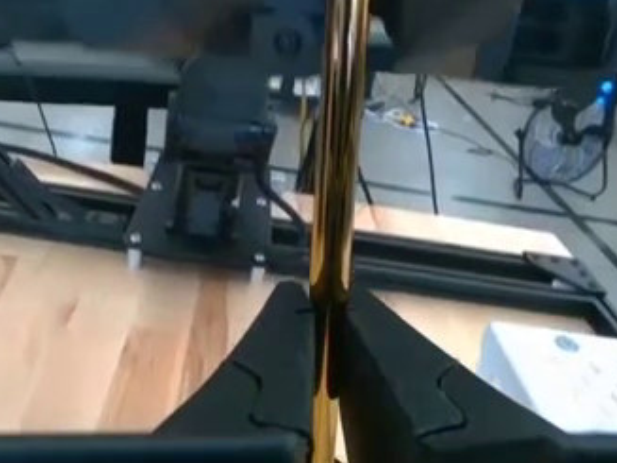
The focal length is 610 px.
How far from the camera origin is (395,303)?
0.547 m

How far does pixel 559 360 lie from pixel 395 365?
0.630 feet

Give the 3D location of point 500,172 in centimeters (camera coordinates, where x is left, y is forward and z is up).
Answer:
(-104.9, 343.3, 32.5)

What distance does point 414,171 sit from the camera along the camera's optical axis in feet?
10.528

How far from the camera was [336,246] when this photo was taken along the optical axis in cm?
9.7

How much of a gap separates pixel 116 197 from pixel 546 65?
0.484 metres

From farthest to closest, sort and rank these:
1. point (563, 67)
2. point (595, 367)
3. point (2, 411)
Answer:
1. point (2, 411)
2. point (595, 367)
3. point (563, 67)

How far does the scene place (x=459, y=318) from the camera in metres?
0.546

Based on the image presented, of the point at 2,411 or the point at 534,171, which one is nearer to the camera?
the point at 2,411

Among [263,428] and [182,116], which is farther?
[182,116]

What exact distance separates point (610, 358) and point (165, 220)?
1.256 ft

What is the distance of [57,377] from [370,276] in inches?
11.13

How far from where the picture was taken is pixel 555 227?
2.896m

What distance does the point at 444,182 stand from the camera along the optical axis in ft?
10.267

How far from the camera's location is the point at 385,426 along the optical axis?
6.9cm

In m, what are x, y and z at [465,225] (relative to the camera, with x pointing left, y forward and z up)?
(-0.174, 0.701, 0.007)

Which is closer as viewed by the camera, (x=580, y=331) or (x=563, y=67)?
(x=563, y=67)

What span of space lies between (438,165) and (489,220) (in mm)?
614

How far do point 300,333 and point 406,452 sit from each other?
0.024 meters

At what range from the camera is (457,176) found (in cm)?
324.8

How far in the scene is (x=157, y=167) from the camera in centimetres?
61.0

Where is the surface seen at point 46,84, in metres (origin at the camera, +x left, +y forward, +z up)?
(0.345, 0.778, 0.194)

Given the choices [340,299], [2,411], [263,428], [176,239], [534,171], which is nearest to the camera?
[263,428]
